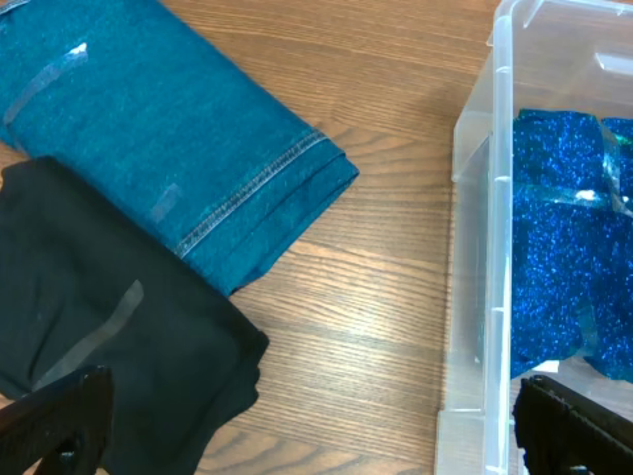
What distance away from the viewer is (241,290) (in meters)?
0.363

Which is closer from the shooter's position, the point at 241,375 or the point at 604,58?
the point at 241,375

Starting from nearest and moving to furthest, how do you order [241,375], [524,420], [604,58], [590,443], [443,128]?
[590,443] < [524,420] < [241,375] < [604,58] < [443,128]

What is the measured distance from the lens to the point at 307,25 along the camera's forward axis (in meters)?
0.450

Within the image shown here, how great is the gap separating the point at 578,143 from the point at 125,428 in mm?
406

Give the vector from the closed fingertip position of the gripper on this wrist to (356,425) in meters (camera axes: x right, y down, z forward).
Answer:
(0.032, 0.115, 0.242)

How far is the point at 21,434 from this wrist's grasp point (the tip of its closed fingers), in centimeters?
5.4

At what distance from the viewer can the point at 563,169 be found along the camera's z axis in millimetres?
346

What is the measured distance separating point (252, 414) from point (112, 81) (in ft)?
0.962

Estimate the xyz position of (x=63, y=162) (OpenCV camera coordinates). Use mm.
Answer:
(-199, -59, 336)

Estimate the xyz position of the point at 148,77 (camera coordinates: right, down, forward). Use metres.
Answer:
(-0.141, -0.134, 0.358)

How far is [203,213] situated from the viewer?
332mm

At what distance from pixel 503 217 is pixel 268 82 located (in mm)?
277

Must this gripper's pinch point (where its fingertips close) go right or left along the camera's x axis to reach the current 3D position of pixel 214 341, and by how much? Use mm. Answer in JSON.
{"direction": "left", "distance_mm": 70}

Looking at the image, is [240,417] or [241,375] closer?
[241,375]

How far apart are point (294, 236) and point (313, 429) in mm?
157

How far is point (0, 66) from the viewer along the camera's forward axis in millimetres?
344

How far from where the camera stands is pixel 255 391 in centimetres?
31.9

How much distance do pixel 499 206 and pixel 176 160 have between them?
24.0cm

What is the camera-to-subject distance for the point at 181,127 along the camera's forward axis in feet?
1.140

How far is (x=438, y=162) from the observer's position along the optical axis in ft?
1.344

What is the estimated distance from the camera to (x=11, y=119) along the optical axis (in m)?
0.344

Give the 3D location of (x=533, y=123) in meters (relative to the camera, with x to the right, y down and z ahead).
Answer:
(0.185, -0.097, 0.363)

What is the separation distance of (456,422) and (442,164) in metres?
0.231

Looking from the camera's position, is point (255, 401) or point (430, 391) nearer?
point (255, 401)

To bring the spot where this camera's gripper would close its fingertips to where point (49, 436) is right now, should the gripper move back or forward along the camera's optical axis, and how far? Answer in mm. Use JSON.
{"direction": "back", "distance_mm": 22}

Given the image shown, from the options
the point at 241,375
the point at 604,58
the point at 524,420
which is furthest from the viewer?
the point at 604,58
